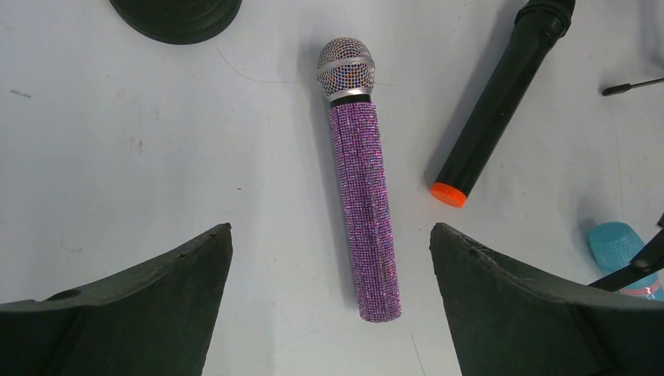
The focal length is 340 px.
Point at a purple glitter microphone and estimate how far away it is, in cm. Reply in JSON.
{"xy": [344, 74], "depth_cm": 26.9}
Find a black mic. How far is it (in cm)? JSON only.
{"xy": [543, 23], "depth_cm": 31.9}
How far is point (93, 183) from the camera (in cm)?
26.6
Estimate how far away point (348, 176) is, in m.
0.278
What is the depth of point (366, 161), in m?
0.274
